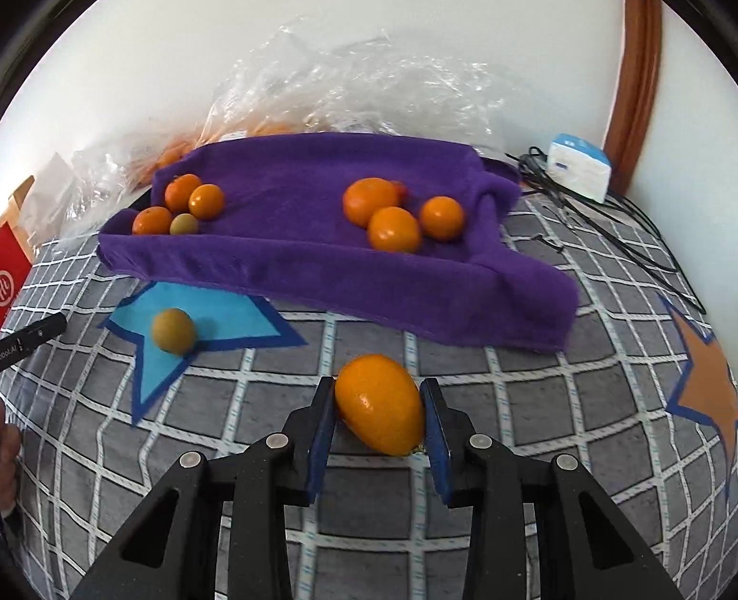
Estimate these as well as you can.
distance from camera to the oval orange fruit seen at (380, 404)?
98 mm
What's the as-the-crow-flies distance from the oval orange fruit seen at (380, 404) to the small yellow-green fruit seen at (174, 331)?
115 mm
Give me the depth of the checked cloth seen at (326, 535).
86 mm
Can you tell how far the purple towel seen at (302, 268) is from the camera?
149 mm
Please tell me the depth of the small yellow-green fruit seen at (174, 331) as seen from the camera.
131 mm
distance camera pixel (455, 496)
61 mm
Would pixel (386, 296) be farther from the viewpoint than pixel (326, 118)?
no
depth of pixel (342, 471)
105 mm
